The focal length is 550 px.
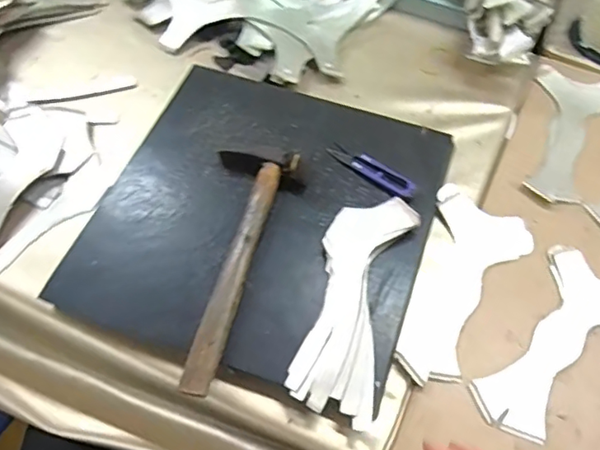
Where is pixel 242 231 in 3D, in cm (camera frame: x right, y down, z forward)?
(-5.1, 0.6, 49.9)

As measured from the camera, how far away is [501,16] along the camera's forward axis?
1.898ft

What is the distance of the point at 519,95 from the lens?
24.67 inches

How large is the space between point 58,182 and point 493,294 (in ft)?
1.43

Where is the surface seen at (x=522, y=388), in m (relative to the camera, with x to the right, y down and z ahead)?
(0.187, 0.138, 0.461)

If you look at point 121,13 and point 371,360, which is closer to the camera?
point 371,360

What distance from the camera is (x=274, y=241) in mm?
503

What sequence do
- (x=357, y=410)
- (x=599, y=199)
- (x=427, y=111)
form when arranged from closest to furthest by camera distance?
(x=357, y=410)
(x=599, y=199)
(x=427, y=111)

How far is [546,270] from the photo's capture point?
1.689 feet

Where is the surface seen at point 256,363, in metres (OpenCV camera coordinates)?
(-0.036, 0.114, 0.461)

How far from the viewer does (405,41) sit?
2.168 feet

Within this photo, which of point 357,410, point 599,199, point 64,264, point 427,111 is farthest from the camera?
point 427,111

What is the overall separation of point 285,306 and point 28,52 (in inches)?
17.19

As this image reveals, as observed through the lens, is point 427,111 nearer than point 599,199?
No

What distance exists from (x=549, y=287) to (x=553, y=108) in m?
0.23

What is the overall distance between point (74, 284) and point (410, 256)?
0.30 metres

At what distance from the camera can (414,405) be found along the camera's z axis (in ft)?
1.49

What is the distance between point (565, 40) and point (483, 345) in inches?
16.18

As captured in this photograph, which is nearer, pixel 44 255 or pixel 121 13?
pixel 44 255

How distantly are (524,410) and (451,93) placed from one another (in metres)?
0.35

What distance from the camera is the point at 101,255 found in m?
0.50

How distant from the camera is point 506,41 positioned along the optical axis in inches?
23.00

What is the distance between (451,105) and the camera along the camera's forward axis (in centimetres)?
61.6
